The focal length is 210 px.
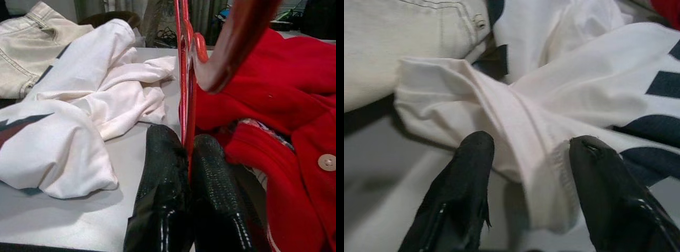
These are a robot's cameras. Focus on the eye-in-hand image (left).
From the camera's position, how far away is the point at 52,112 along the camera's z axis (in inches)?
8.33

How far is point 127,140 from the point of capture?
26.8 centimetres

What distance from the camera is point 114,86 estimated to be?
1.089 feet

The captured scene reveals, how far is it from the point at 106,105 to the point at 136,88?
0.215 ft

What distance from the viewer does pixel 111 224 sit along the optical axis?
0.569 ft

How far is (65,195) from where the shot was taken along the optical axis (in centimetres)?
18.9

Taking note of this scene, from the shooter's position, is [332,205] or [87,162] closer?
[332,205]

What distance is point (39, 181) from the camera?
0.587 feet

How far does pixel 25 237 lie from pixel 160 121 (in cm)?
19.7

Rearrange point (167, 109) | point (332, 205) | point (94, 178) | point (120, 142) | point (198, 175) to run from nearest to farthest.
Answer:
point (198, 175)
point (332, 205)
point (94, 178)
point (120, 142)
point (167, 109)

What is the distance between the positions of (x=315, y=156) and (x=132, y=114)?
214mm

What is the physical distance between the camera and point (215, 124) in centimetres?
21.6

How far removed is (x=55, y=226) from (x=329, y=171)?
8.07 inches

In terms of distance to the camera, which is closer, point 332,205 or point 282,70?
point 332,205

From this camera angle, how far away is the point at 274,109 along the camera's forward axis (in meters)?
0.175

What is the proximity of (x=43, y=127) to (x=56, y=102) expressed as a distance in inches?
1.71

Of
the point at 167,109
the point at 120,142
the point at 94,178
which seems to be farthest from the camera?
the point at 167,109

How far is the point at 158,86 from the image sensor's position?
15.19 inches

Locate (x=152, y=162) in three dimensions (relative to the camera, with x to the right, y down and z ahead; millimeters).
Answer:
(-5, 13, 69)

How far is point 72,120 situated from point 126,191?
85 mm

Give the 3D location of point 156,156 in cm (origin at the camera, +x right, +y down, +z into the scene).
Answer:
(-0.4, 1.1, 7.0)

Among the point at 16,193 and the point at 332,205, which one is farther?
the point at 16,193

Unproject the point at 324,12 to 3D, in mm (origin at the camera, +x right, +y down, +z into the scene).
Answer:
(718, -508, 962)
